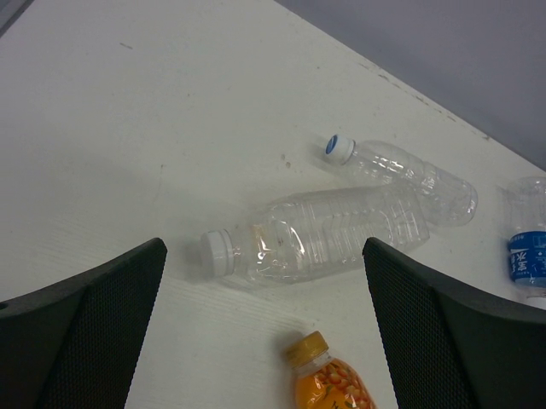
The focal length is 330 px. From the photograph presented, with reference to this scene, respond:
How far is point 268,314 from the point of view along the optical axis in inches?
12.96

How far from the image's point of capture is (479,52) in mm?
503

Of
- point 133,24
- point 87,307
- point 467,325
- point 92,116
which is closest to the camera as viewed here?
point 467,325

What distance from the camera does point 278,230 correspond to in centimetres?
28.1

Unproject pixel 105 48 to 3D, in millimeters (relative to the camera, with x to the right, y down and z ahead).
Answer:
(-181, -166, 343)

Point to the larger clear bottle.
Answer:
(316,235)

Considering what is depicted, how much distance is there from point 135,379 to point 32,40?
0.327 meters

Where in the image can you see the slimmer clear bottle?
(401, 169)

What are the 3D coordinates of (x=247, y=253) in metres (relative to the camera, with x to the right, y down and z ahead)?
(-0.025, 0.038, 0.277)

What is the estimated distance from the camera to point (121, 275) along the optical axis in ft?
0.373

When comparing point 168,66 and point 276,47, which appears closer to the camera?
point 168,66

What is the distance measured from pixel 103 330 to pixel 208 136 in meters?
0.284

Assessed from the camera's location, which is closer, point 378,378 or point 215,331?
point 215,331

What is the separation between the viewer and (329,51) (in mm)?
484

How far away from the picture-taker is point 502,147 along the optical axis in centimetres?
59.8

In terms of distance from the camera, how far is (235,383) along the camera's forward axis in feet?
0.976

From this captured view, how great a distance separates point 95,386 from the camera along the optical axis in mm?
98

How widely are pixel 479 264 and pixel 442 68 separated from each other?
317 millimetres

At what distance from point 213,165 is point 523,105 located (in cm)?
54.9
